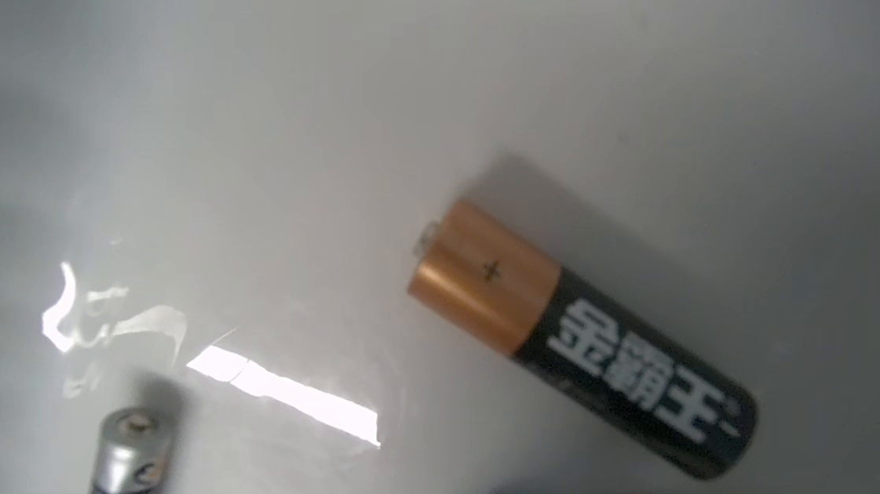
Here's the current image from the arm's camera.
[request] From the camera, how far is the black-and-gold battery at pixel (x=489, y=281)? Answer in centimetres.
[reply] 6.4 centimetres
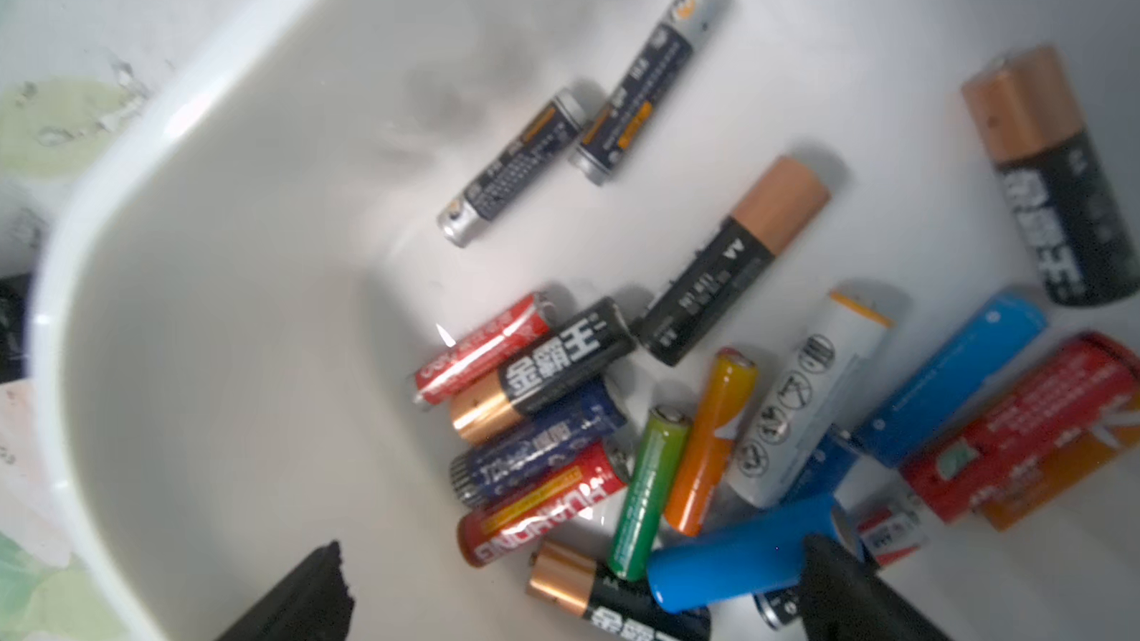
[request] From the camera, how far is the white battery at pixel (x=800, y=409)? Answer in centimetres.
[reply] 11.7 centimetres
